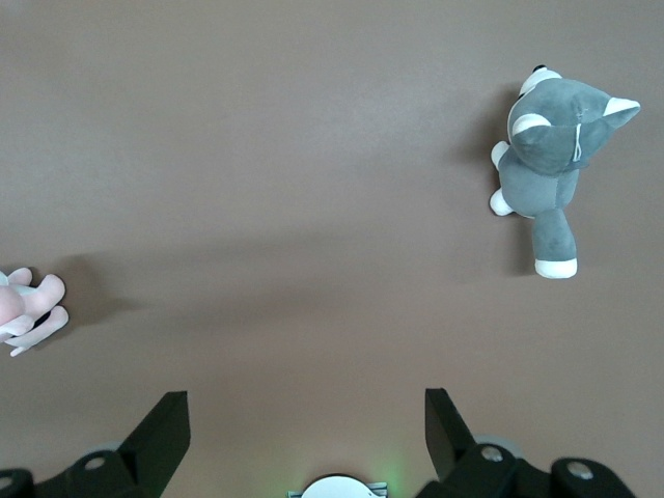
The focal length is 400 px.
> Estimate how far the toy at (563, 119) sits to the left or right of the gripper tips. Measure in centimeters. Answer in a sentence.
Lining my fingers up with the toy at (563, 119) takes a sideways move of 27 centimetres to the right.
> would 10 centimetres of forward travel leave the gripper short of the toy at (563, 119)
Yes
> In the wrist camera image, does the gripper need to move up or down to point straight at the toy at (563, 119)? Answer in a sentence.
In the camera picture, the vertical way to aim at the toy at (563, 119) is up.
